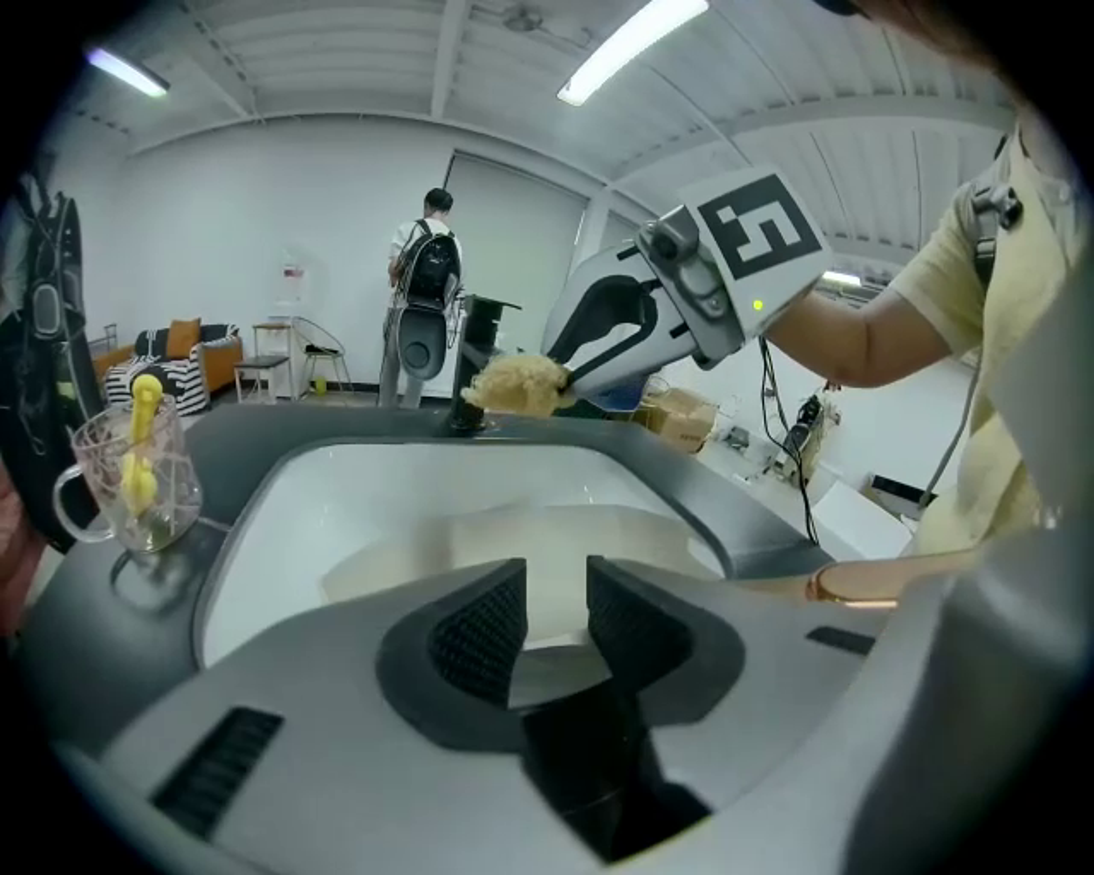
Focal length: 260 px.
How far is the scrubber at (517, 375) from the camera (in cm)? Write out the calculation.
Physical size: about 3.7 cm
Edges: (517, 354), (517, 414)
Apparent size = 414 - 354 = 60 px
Distance = focal length * physical size / apparent size = 260 * 3.7 / 60 = 16.0 cm
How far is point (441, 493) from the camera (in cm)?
28.6
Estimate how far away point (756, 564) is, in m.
0.232
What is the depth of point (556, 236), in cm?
251.0
